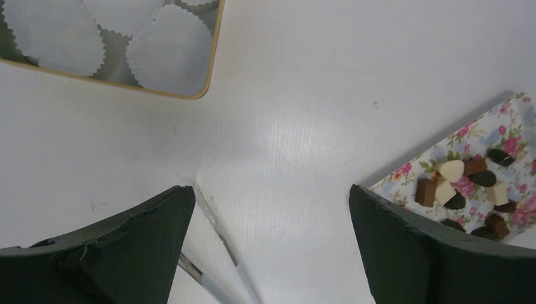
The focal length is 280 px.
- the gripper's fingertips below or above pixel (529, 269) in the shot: above
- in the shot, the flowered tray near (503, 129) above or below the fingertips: above
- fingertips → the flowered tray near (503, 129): 16.4 inches
